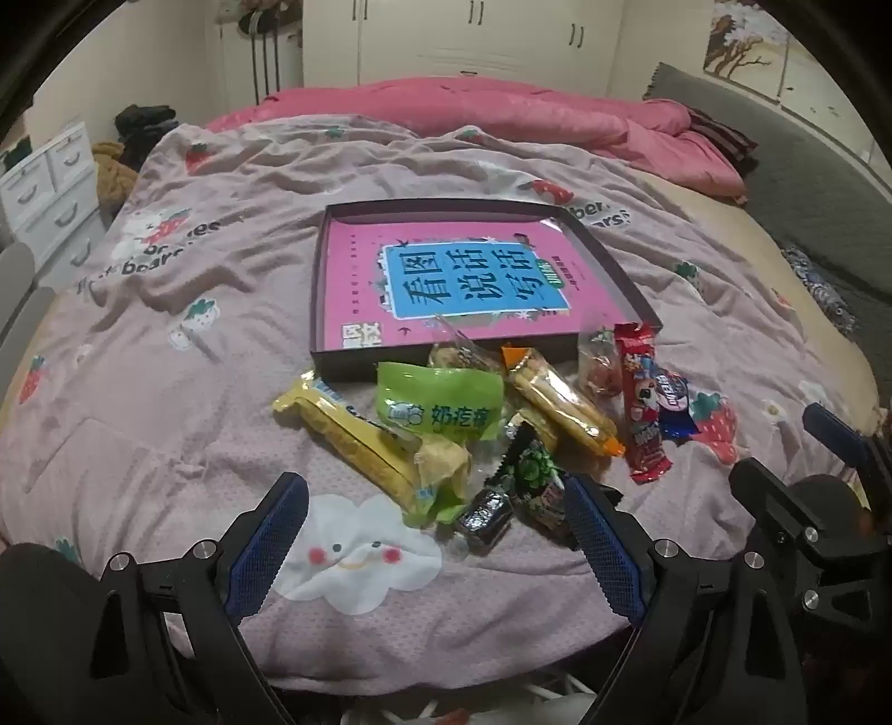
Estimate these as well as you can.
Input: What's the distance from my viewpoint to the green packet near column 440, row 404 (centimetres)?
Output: 19.1 cm
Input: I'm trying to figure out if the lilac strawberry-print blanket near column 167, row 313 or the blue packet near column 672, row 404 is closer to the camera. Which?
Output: the blue packet
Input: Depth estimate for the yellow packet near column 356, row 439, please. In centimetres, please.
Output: 19.6 cm
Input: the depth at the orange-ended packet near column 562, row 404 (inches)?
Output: 8.3 in
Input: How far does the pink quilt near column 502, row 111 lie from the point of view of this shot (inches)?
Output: 24.6 in
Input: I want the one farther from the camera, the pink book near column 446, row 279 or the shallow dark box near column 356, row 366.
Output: the pink book
